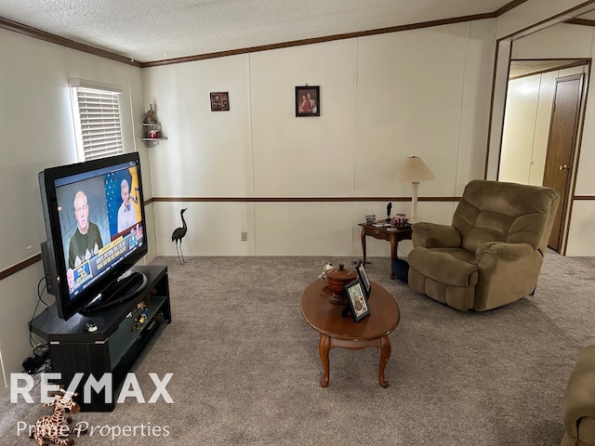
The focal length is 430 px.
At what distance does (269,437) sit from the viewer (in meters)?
2.13

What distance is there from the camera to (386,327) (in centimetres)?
241

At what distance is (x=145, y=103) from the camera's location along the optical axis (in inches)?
184

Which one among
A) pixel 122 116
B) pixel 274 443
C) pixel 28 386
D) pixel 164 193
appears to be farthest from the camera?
pixel 164 193

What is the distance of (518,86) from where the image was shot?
20.9 ft

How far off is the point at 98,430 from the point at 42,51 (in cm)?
246

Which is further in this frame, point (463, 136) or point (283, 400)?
point (463, 136)

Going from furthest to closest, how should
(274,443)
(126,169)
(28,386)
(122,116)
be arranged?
(122,116) > (126,169) > (28,386) > (274,443)

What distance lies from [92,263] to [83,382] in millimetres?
664

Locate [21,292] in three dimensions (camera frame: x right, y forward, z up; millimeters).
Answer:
(-1734, 2699, -436)

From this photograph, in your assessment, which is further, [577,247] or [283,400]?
[577,247]

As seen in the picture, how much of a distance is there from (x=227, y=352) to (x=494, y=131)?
140 inches

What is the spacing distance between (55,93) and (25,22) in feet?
1.73

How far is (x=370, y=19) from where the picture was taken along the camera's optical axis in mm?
3947

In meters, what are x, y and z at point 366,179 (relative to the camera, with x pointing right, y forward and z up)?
(0.77, 4.76, 0.48)

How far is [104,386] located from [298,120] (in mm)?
3245

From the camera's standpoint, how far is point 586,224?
479 cm

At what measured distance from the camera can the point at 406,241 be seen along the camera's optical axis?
488cm

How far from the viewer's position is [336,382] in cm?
256

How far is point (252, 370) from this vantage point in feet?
8.87

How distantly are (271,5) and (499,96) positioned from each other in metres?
2.73

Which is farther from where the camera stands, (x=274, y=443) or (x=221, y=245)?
(x=221, y=245)

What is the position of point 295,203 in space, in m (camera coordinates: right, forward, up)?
(-0.03, 4.86, 0.22)
